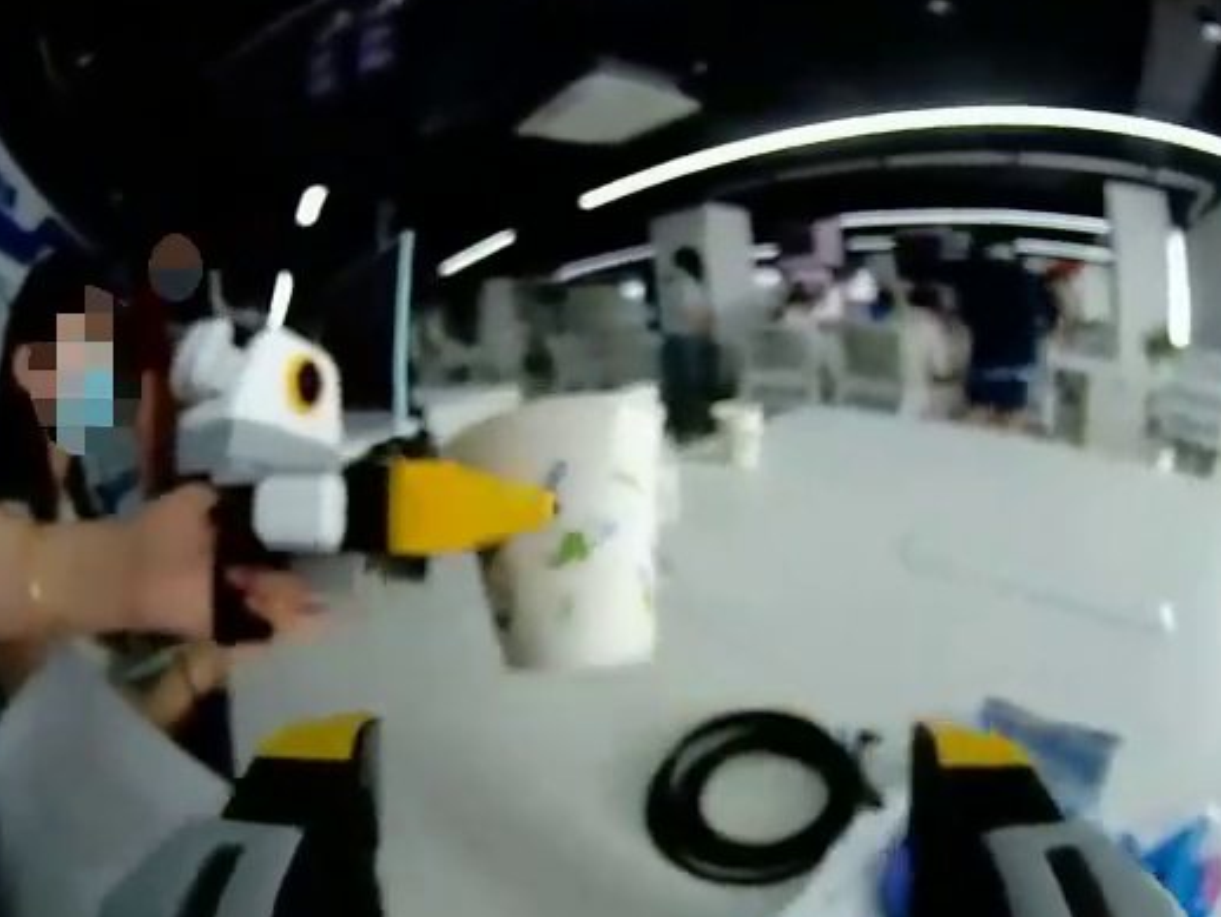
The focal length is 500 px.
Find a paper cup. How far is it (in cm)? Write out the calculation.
Position in the image: (569, 583)
Endpoints: (553, 397), (553, 668)
Span in the image = 668 - 397 = 271 px
Physical span ~ 8.5 cm
Depth = focal length * physical span / span in the image = 500 * 8.5 / 271 = 15.7 cm
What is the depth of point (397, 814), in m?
0.226
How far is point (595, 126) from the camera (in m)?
2.721
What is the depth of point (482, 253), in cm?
512.3
